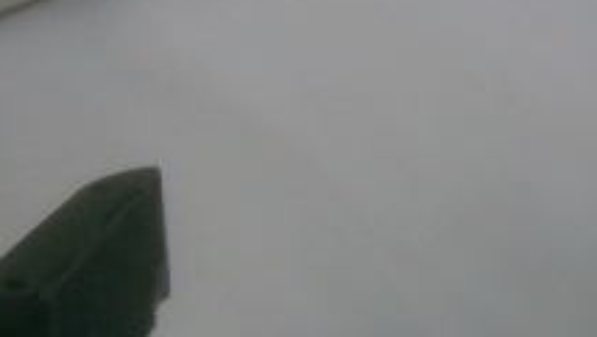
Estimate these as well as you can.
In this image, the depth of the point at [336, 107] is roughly 0.283 m.
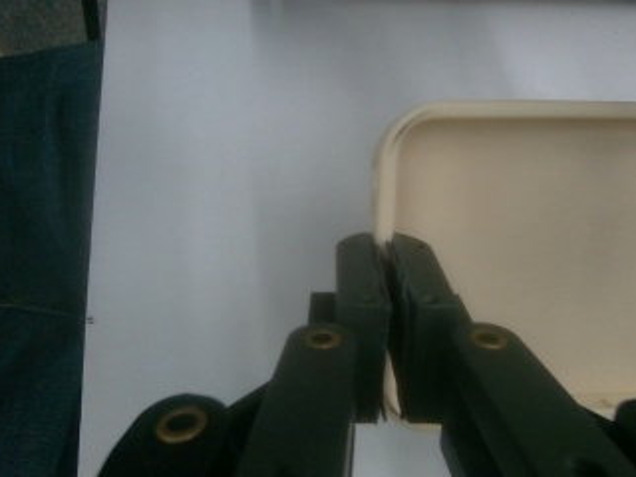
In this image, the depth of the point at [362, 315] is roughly 0.076 m.
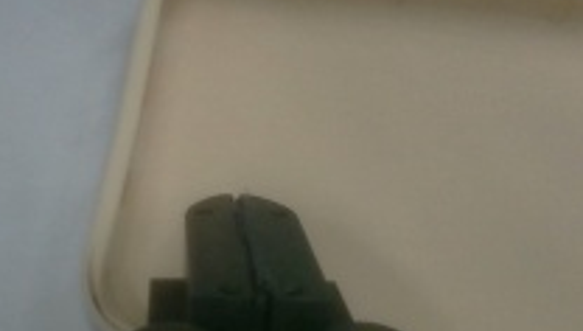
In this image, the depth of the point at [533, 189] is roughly 0.127 m.
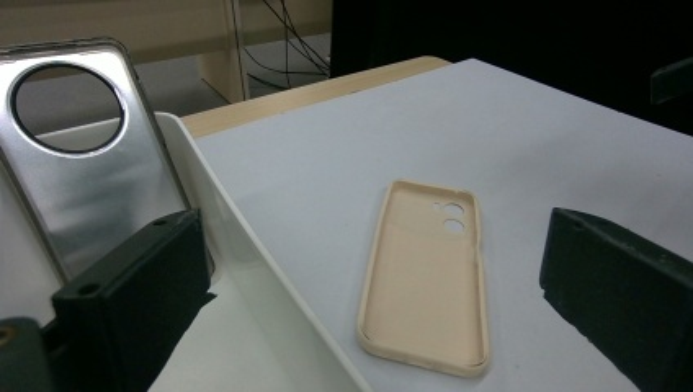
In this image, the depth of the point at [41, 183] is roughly 0.195 m.
